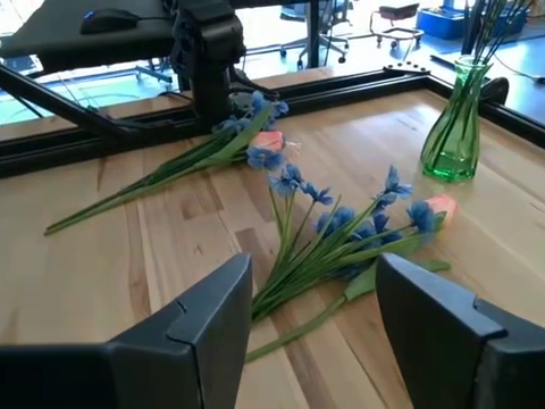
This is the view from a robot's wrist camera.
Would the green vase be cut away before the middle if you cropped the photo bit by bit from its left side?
no
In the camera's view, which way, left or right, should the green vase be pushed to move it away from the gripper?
right
